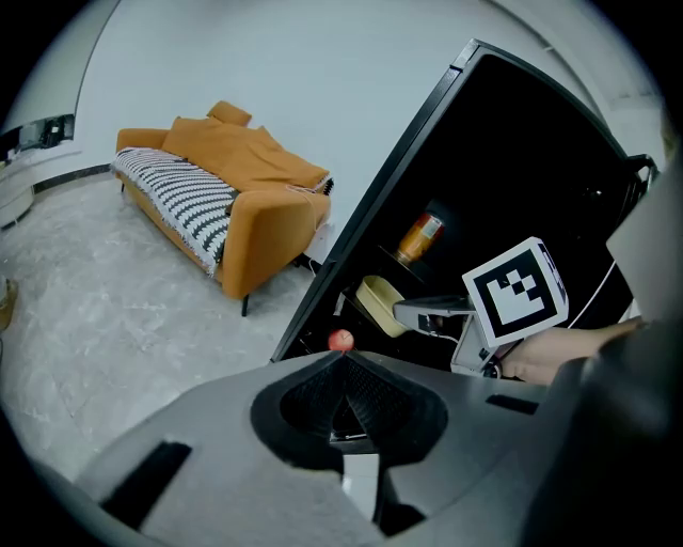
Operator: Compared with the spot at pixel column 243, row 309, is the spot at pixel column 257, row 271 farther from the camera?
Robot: No.
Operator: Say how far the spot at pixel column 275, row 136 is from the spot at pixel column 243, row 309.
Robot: 103.3 cm.
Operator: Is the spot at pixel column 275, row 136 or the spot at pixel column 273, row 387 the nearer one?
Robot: The spot at pixel column 273, row 387.
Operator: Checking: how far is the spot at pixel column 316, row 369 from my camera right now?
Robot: 7.8 cm.
